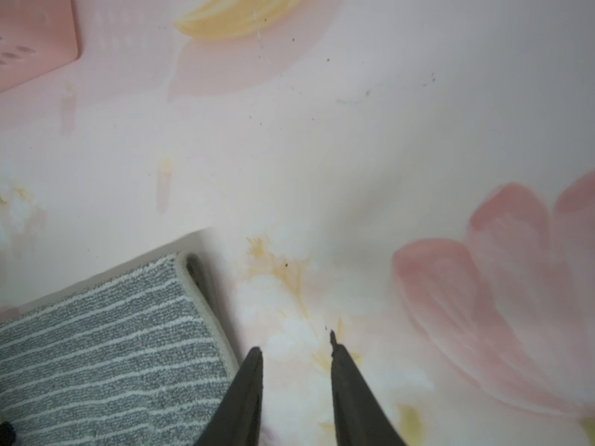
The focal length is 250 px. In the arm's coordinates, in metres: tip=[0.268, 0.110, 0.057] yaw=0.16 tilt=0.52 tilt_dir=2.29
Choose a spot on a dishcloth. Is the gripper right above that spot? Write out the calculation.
Dishcloth: pixel (113, 366)
Spot straight below the gripper: (320, 314)
Gap right in the picture ≈ -0.150 m
Gap up in the picture ≈ -0.054 m
Picture right, in the arm's axes = (cos(yaw), sin(yaw)) = (cos(0.16), sin(0.16)) = (0.987, 0.159)
Picture up, in the arm's axes = (-sin(yaw), cos(yaw)) = (-0.159, 0.987)
Move = gap right * picture right + gap up * picture up = -0.150 * (0.987, 0.159) + (-0.054) * (-0.159, 0.987) = (-0.139, -0.077) m
Target = tip + move = (0.268, 0.110) + (-0.139, -0.077) = (0.129, 0.033) m
Length of the move = sqrt((-0.139)^2 + (-0.077)^2) = 0.159 m
Lined up (within 0.02 m)? 0.159 >= 0.02, so no
